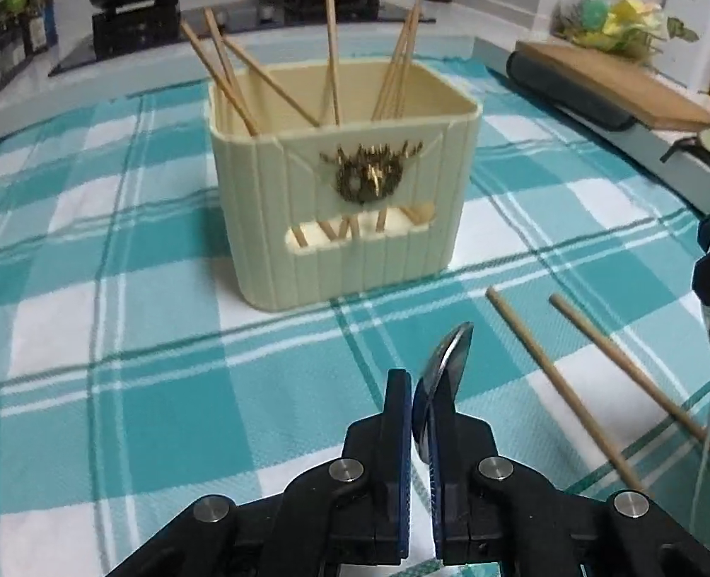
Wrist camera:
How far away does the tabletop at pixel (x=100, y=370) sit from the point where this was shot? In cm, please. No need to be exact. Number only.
25

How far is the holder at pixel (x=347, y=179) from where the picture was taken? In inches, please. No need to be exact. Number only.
9

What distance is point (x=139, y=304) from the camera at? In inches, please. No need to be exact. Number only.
11

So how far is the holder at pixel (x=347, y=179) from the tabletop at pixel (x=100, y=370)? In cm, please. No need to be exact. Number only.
20

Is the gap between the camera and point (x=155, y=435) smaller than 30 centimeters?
yep

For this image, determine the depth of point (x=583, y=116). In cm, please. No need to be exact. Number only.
51

